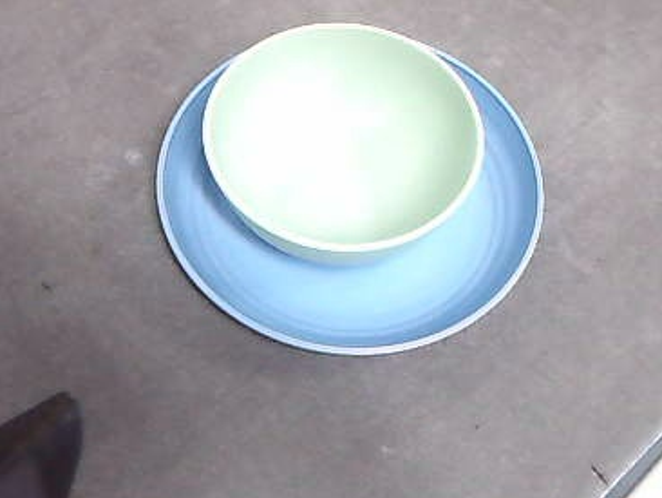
**How far forward is the green bowl at (342, 140), measured from the fingertips along where the gripper points? Reply in plain English.**
The approach depth from the fingertips to the green bowl at (342, 140) is about 33.5 centimeters.

**What's the approach distance from the fingertips to the blue plate at (474, 268)? Reply in plain English.**
Depth-wise, along the approach, the blue plate at (474, 268) lies in front of the fingers by 27.9 centimeters.

**Tell me whether the blue plate at (474, 268) sits left of the fingers. Return a boolean.**
False

